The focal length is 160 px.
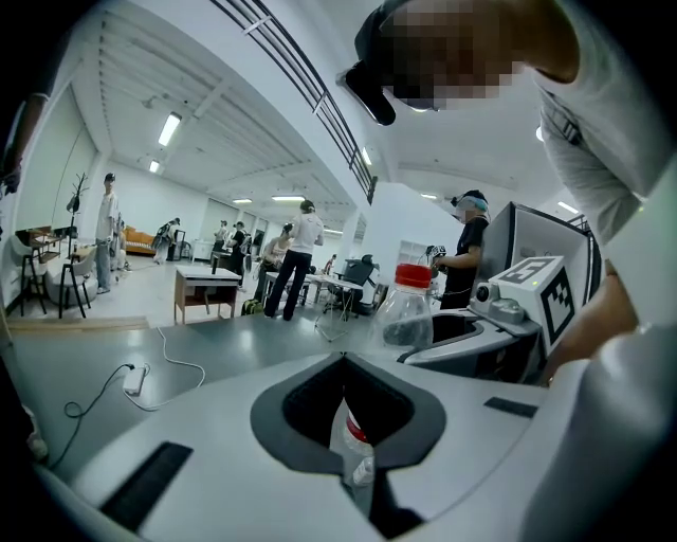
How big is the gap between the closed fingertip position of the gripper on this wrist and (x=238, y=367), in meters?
1.27

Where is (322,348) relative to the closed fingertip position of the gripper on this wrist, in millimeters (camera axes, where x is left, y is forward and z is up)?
(214, 1459, -710)

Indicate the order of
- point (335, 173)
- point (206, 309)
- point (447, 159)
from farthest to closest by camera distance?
point (447, 159) → point (335, 173) → point (206, 309)

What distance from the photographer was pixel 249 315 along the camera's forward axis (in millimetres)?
1778

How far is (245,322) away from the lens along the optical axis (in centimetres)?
161.2

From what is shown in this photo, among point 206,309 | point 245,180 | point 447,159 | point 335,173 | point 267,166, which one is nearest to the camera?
point 206,309

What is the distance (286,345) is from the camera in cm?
144.4

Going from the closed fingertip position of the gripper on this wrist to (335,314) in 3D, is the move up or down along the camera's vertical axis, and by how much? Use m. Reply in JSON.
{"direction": "down", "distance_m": 0.656}

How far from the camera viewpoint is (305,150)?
6.368 feet

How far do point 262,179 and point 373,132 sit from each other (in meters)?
3.40

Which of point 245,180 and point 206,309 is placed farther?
point 245,180

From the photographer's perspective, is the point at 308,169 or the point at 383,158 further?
the point at 383,158

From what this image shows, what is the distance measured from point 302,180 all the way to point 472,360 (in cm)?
414.2

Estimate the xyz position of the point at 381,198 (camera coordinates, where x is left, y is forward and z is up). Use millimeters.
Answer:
(-1144, 4312, 2237)

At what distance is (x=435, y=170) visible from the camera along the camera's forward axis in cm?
534.3

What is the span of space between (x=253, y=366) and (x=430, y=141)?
6971mm

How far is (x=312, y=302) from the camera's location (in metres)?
3.27

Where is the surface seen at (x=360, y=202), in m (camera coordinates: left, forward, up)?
(-0.451, 3.735, 1.799)

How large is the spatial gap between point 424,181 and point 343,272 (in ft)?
20.75

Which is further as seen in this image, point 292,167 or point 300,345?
point 292,167

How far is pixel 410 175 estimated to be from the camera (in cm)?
609.0

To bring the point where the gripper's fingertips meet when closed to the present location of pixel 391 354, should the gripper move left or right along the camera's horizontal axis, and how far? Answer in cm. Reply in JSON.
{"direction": "right", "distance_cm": 3.8}

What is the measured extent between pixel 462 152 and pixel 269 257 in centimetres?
672.4

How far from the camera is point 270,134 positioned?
75.41 inches

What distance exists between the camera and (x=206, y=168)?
9.760 feet

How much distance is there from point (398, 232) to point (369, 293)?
198.0cm

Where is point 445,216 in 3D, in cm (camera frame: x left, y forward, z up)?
(-274.4, 365.7, 156.0)
